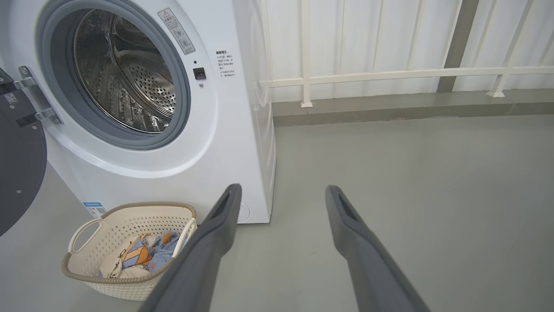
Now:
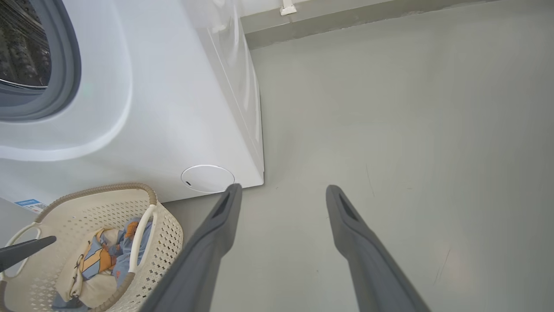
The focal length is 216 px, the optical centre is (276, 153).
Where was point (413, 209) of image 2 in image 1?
hidden
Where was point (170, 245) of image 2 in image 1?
hidden
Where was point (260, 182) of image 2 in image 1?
[267, 220]
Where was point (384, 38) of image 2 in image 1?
[376, 135]
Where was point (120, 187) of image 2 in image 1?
[169, 205]
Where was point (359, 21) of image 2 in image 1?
[359, 119]
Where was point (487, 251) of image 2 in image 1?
[428, 296]
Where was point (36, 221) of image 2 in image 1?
[101, 217]
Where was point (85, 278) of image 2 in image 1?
[123, 267]
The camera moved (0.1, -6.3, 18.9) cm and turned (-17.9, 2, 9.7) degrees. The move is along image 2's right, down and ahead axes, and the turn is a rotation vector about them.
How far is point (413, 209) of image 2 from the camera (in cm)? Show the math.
In image 1: hidden, so can't triangulate
Depth by eye ≈ 39.4 cm
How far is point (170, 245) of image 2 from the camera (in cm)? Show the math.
In image 1: hidden, so can't triangulate
Depth by eye ≈ 38.9 cm
